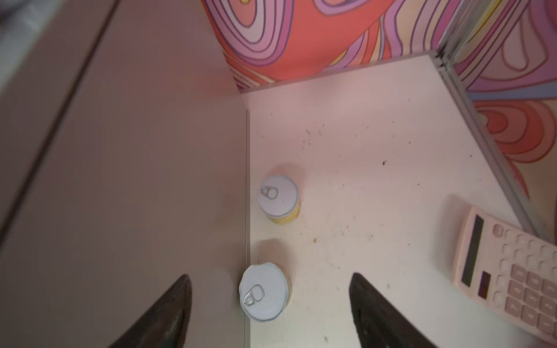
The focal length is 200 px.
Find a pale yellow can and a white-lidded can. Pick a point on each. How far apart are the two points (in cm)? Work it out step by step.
Pale yellow can: at (279, 195), depth ≈ 34.6 cm
White-lidded can: at (265, 288), depth ≈ 29.2 cm
Difference in the image plane ≈ 12.7 cm
Depth difference = 34.6 − 29.2 = 5.4 cm
Straight-line distance = √(difference in the image plane² + depth difference²) = √(12.7² + 5.4²) = 13.8 cm
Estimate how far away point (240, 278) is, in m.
0.324
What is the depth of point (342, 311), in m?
0.309
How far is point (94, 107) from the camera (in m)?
0.116
